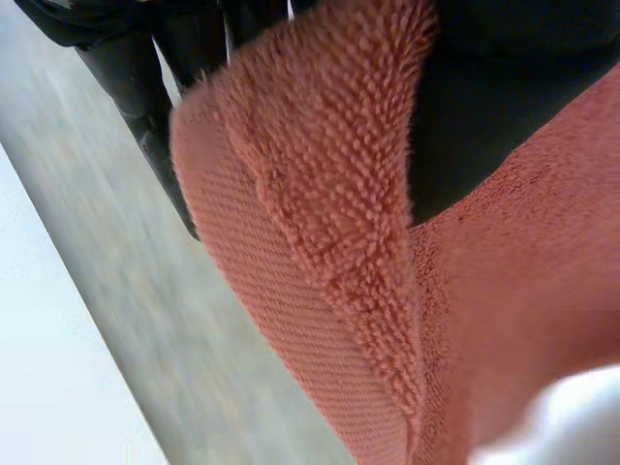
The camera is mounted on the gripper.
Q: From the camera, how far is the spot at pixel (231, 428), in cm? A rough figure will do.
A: Approx. 52cm
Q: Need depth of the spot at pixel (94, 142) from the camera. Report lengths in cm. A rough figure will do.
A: Approx. 57cm
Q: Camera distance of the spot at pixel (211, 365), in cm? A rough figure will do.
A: Approx. 53cm
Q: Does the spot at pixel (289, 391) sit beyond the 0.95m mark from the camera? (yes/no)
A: No
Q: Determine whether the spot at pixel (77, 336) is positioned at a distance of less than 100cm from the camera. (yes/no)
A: Yes
